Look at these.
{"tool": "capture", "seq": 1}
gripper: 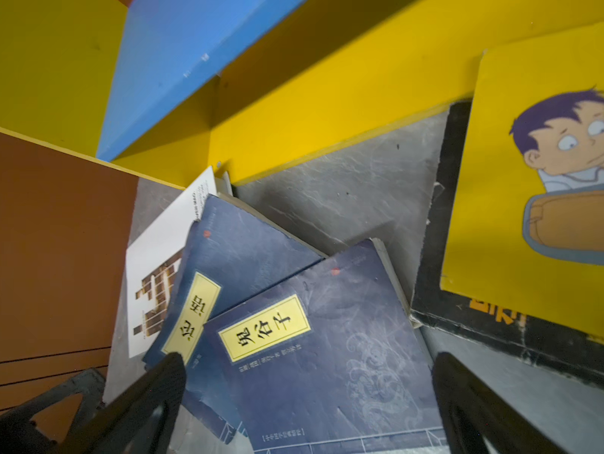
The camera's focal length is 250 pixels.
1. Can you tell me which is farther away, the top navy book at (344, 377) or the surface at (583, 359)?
the top navy book at (344, 377)
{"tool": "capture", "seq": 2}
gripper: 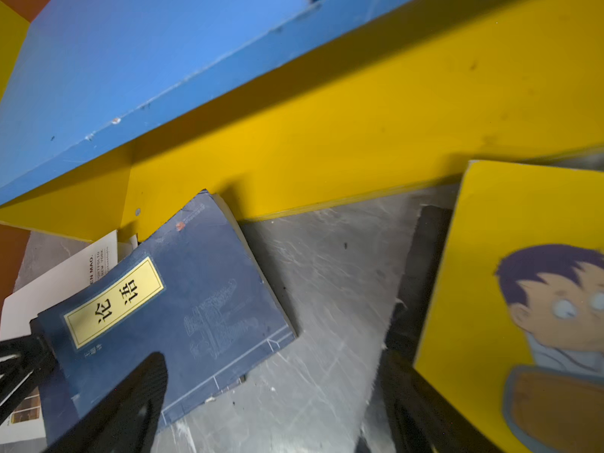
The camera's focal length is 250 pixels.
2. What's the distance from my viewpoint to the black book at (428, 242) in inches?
6.2 in
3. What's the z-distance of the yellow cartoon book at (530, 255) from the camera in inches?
5.1 in
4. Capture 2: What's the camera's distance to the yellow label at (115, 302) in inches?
8.4 in
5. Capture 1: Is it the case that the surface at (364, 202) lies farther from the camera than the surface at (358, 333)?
yes
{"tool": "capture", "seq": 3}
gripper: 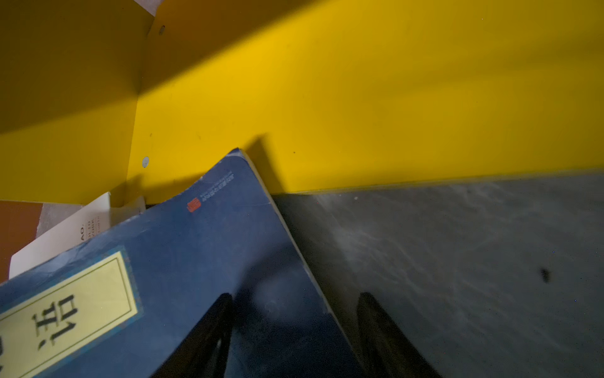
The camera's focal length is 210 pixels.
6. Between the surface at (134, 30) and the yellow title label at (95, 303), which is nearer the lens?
the yellow title label at (95, 303)
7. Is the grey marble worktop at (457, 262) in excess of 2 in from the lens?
yes
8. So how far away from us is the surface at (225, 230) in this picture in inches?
4.1 in
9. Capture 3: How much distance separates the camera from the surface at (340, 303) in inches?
4.1 in
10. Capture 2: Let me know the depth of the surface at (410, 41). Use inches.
8.1 in
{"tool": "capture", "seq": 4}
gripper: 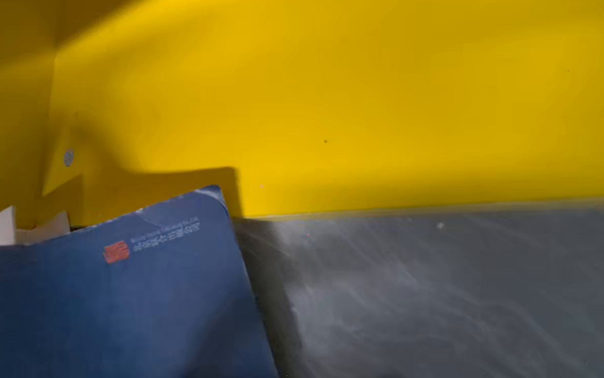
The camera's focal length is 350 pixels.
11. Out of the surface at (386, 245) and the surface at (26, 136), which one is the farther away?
the surface at (26, 136)
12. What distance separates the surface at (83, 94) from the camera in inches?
7.1 in
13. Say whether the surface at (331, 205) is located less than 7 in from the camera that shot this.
yes
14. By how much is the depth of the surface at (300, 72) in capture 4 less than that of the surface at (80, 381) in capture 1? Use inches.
3.1 in
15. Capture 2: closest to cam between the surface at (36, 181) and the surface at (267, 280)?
the surface at (36, 181)
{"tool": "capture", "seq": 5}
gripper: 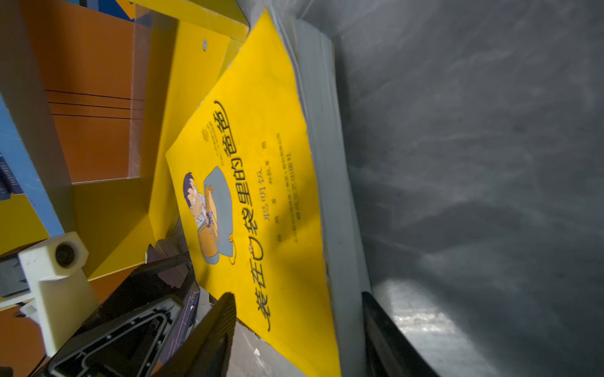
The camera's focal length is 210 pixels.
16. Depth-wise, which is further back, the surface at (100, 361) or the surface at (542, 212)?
the surface at (100, 361)
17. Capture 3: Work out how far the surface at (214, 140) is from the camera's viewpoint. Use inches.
5.8 in
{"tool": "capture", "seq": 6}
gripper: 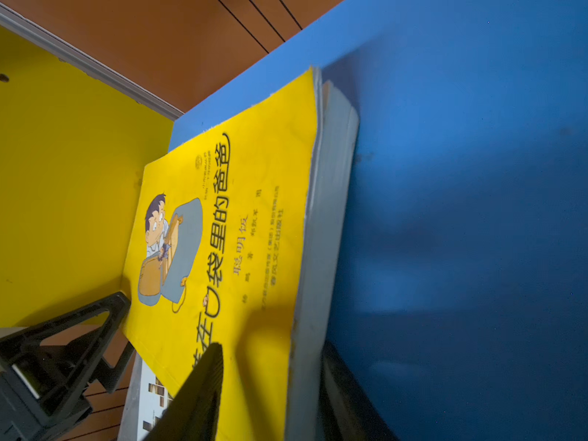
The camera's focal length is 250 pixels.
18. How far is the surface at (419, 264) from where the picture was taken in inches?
3.5 in
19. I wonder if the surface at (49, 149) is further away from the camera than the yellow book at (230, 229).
yes
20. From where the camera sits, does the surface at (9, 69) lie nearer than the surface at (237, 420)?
no
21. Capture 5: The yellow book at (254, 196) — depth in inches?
4.7 in
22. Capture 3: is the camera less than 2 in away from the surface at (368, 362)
no
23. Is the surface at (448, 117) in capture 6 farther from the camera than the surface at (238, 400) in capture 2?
no
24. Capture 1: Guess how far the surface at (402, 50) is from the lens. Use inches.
8.8 in
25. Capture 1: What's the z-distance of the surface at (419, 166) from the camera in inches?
8.2 in
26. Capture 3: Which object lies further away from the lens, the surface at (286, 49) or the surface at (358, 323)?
the surface at (286, 49)
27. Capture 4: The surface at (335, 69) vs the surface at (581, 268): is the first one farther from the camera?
yes
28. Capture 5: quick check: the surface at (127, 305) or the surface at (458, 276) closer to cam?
the surface at (458, 276)
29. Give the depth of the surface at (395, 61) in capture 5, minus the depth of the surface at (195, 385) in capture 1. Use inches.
-7.2 in
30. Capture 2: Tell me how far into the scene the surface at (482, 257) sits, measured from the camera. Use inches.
5.4 in
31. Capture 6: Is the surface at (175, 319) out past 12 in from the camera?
no
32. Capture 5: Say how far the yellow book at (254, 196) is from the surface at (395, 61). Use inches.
3.6 in
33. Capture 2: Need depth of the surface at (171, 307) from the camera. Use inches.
8.2 in
